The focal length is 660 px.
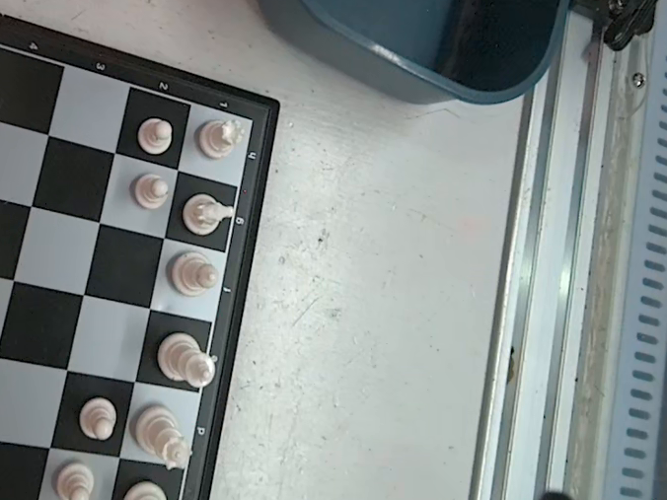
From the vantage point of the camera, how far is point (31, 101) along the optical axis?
0.280 m

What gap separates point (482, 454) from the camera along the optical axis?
41.7 centimetres

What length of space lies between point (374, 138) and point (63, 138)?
0.175 m

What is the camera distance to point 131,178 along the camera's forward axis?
30.2 cm

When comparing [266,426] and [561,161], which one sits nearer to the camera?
[266,426]

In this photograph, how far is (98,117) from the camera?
294 millimetres

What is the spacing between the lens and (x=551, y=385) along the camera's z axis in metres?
0.438

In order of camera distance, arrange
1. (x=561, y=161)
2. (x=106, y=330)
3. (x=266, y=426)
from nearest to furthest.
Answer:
(x=106, y=330), (x=266, y=426), (x=561, y=161)

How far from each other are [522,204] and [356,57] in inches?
6.18

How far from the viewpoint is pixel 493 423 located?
420 millimetres

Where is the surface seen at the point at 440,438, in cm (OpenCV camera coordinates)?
(5.6, 9.6, 40.4)

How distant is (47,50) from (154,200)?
8.2cm

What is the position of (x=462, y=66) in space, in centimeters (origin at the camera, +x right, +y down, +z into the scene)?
(7.3, -10.2, 39.6)

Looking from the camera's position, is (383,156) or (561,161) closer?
(383,156)

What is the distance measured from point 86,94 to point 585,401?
1.120 feet

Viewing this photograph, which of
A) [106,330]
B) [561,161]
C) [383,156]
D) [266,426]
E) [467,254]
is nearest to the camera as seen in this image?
[106,330]

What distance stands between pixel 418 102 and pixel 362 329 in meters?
0.121

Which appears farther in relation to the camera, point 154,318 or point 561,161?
point 561,161

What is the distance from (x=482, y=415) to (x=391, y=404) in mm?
61

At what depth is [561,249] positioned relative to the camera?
443mm

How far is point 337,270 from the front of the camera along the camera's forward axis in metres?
0.372

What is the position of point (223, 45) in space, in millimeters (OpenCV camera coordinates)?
(-59, -102, 339)

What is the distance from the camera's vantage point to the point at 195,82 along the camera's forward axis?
0.316m
